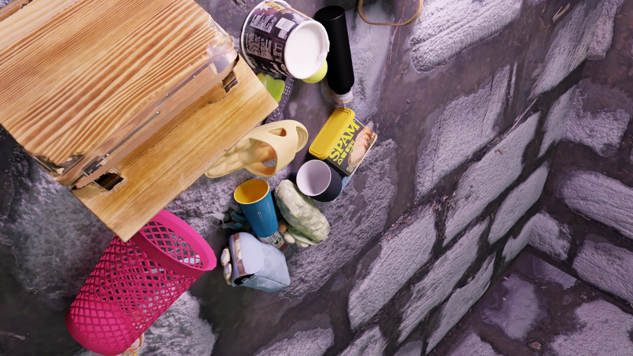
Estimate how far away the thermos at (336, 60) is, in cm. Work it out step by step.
Opposite edges: (328, 6), (342, 104)
Real size parallel to the image plane ≈ 21.4 cm
Size in pixels = √((342 - 328)² + (104 - 6)²) = 99 px
Focal length ≈ 450 px
Distance from the camera = focal length · real size / size in pixels = 450 · 21.4 / 99 = 97.3 cm
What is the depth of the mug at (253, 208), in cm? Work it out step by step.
Opposite edges: (245, 181), (275, 232)
Real size parallel to the image plane ≈ 13.1 cm
Size in pixels = √((275 - 245)² + (232 - 181)²) = 59 px
Distance from the camera = focal length · real size / size in pixels = 450 · 13.1 / 59 = 99.9 cm
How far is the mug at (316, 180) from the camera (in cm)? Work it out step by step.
Opposite edges: (302, 164), (335, 198)
Real size parallel to the image plane ≈ 11.1 cm
Size in pixels = √((335 - 302)² + (198 - 164)²) = 47 px
Distance from the camera = focal length · real size / size in pixels = 450 · 11.1 / 47 = 106.3 cm
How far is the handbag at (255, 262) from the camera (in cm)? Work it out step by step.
Opposite edges: (220, 263), (286, 263)
Real size parallel to the image plane ≈ 15.3 cm
Size in pixels = 286 - 220 = 66 px
Distance from the camera = focal length · real size / size in pixels = 450 · 15.3 / 66 = 104.3 cm
